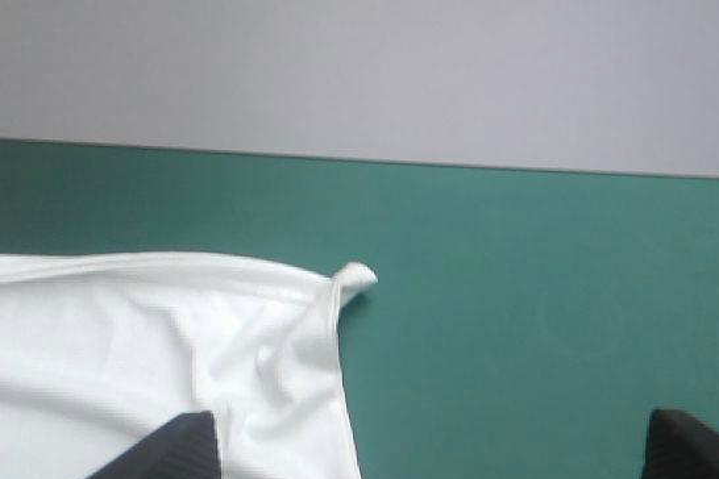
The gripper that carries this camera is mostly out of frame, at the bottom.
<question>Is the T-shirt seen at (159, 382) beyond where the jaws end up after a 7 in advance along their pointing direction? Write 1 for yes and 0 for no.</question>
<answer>1</answer>
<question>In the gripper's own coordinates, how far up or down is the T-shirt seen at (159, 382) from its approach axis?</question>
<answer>down: 4.7 in</answer>
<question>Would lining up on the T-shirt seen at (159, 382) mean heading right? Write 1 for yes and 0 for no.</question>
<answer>0</answer>
